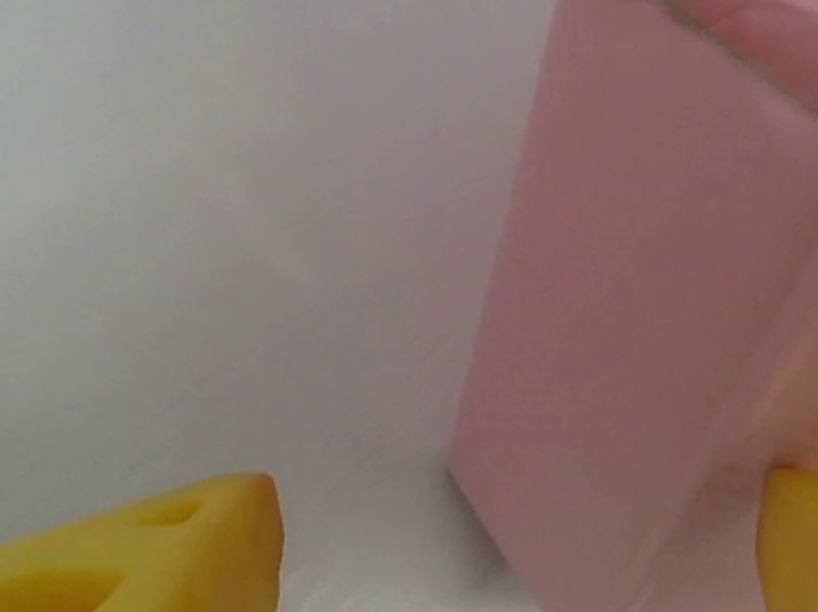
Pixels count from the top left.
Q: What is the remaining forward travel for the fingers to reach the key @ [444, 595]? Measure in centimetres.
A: I can't tell, because I don't see any key.
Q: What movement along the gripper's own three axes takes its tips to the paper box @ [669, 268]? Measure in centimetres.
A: right: 1.6cm, up: 2.9cm, forward: 0.6cm
